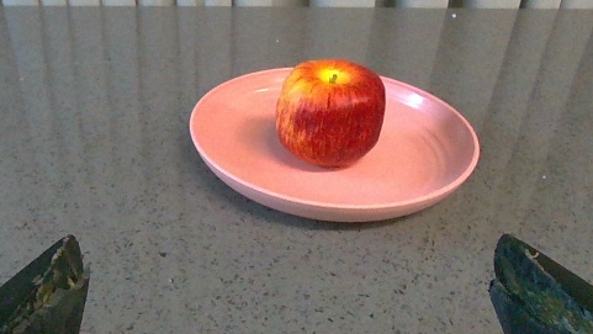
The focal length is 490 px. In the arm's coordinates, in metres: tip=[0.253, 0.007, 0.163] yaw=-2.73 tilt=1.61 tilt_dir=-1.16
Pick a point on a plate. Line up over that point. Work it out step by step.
Plate: at (422, 170)
Spot straight below the gripper: below the picture
Error right in the picture ≈ 0.119 m
Error up in the picture ≈ 0.201 m
Picture right, in the arm's axes = (cos(yaw), sin(yaw)) = (cos(-2.73), sin(-2.73)) = (-0.916, -0.400)
Picture up, in the arm's axes = (-sin(yaw), cos(yaw)) = (0.400, -0.916)
Move = error right × picture right + error up × picture up = 0.119 × (-0.916, -0.400) + 0.201 × (0.400, -0.916) = (-0.029, -0.232) m
Goal = tip + move = (0.253, 0.007) + (-0.029, -0.232) = (0.224, -0.225) m
Distance to move = √((-0.029)² + (-0.232)²) = 0.234 m
Lined up to begin with (within 0.02 m)? 0.234 ≥ 0.02, so no
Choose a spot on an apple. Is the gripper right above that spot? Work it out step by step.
Apple: at (329, 112)
Spot straight below the gripper: below the picture
Error right in the picture ≈ 0.049 m
Error up in the picture ≈ 0.188 m
Picture right, in the arm's axes = (cos(yaw), sin(yaw)) = (cos(-2.73), sin(-2.73)) = (-0.916, -0.400)
Picture up, in the arm's axes = (-sin(yaw), cos(yaw)) = (0.400, -0.916)
Move = error right × picture right + error up × picture up = 0.049 × (-0.916, -0.400) + 0.188 × (0.400, -0.916) = (0.030, -0.192) m
Goal = tip + move = (0.253, 0.007) + (0.030, -0.192) = (0.283, -0.185) m
Distance to move = √(0.030² + (-0.192)²) = 0.194 m
Lined up (within 0.02 m)? 0.194 ≥ 0.02, so no
